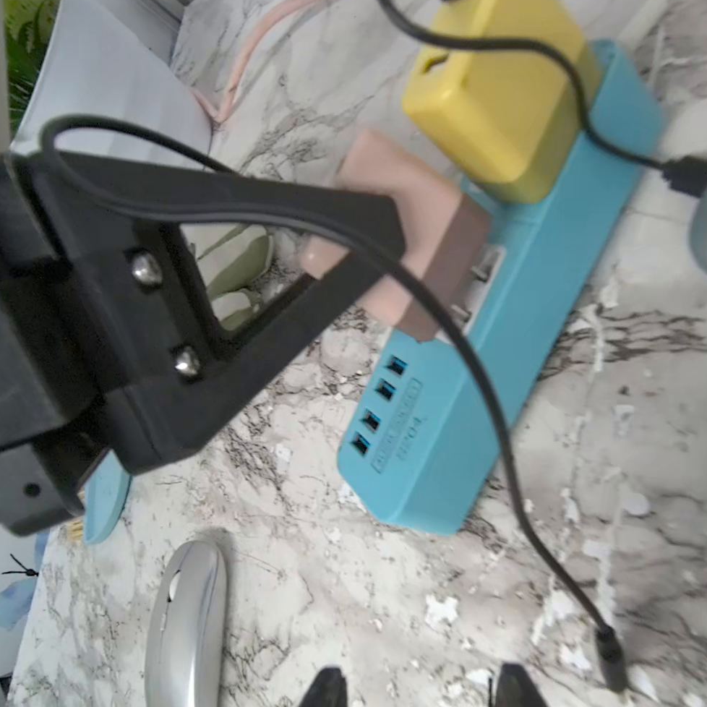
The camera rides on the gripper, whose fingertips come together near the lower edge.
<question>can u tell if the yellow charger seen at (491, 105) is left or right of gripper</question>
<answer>Right.</answer>
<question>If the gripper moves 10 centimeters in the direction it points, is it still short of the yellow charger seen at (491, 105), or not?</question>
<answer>No.</answer>
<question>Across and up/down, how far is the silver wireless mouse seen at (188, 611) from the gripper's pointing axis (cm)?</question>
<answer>12.0 centimeters to the left, 11.6 centimeters down.</answer>
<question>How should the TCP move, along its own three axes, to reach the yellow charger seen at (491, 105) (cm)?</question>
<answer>2.1 centimeters to the right, 10.0 centimeters up, 8.3 centimeters forward.</answer>
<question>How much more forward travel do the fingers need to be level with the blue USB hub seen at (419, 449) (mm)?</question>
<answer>Approximately 79 millimeters.</answer>
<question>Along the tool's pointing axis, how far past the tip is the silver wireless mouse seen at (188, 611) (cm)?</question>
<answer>Approximately 12.8 centimeters.</answer>
